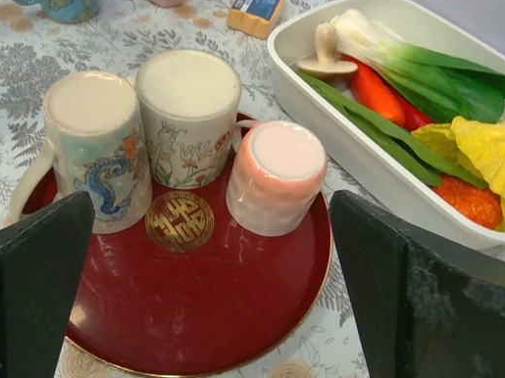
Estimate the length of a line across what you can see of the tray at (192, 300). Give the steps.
Actual size: about 19.9 cm
Opposite edges: (107, 235), (305, 316)
Size in the image = sqrt((305 - 107)^2 + (316 - 235)^2) = 214 px
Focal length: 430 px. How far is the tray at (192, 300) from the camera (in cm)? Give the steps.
Depth = focal length * actual size / size in the image = 430 * 19.9 / 214 = 40.0 cm
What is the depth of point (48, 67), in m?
0.56
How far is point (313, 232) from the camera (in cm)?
43.8
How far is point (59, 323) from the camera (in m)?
0.12
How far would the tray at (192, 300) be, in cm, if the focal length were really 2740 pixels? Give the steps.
Depth = focal length * actual size / size in the image = 2740 * 19.9 / 214 = 254.8 cm
